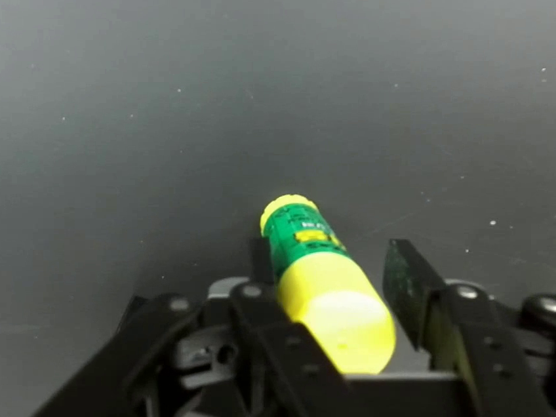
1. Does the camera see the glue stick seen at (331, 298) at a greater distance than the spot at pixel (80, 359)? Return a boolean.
False
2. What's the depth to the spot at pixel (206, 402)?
18 centimetres.
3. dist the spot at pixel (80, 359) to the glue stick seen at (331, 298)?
18 centimetres.
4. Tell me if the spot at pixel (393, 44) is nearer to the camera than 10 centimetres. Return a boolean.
False
